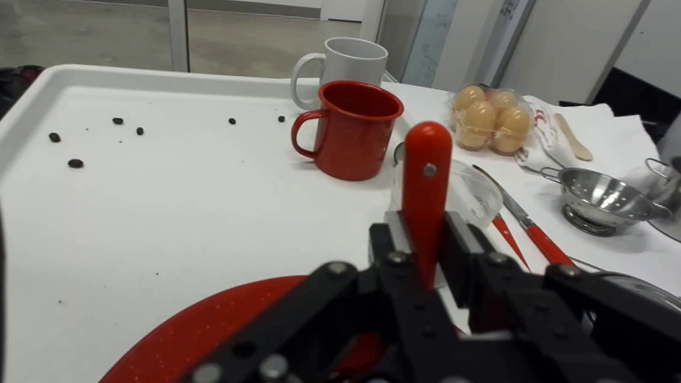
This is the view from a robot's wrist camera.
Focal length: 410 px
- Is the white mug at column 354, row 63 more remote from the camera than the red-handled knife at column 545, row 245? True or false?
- True.
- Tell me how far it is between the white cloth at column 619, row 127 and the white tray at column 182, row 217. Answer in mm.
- 556 millimeters.
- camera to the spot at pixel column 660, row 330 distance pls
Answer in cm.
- 9.6 centimeters.
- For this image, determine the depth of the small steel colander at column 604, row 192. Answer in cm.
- 44.1 centimeters.
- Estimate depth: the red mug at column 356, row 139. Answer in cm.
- 40.5 centimeters.
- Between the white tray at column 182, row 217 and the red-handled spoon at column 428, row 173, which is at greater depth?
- The white tray.
